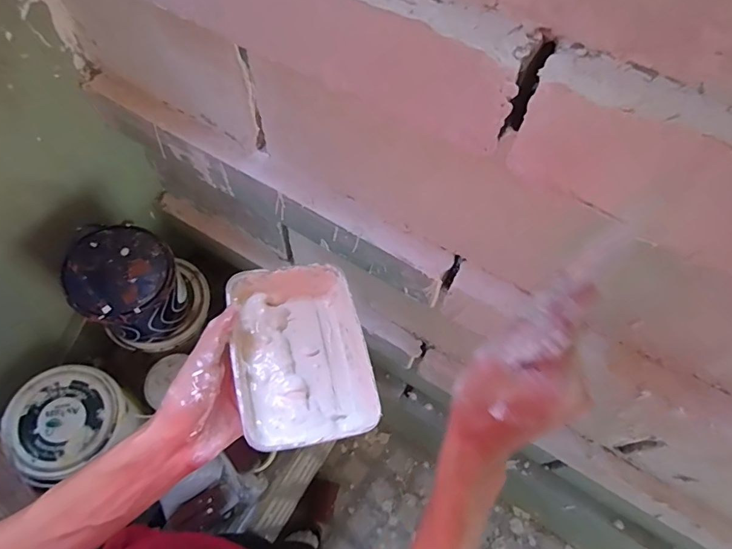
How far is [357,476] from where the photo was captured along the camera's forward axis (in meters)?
1.409

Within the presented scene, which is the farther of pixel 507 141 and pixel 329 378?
pixel 329 378

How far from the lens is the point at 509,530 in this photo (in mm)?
1354

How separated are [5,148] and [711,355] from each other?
852mm

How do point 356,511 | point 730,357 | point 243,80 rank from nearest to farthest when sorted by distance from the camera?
point 730,357
point 243,80
point 356,511

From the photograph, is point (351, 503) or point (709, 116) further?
point (351, 503)

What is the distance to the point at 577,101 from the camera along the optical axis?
26.8 centimetres

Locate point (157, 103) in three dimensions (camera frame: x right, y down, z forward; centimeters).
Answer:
(-28.9, -23.7, 63.8)

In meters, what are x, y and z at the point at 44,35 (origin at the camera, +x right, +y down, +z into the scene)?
(-0.401, -0.298, 0.577)

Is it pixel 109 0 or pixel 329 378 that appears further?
pixel 109 0

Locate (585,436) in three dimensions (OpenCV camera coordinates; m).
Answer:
(0.341, 0.252, 0.703)

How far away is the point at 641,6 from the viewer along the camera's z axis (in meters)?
0.247

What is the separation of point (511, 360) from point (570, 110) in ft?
0.534

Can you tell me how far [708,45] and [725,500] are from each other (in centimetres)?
64.2

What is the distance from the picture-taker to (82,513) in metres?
0.336

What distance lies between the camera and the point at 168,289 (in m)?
0.702

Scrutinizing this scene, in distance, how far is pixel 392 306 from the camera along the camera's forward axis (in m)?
0.772

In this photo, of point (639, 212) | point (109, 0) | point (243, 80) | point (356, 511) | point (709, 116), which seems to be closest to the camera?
point (709, 116)

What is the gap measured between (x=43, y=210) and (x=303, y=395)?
0.548 m

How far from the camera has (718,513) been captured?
63.0cm

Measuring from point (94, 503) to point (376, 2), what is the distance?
402 millimetres

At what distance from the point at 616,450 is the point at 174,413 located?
0.643m

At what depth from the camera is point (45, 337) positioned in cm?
78.5
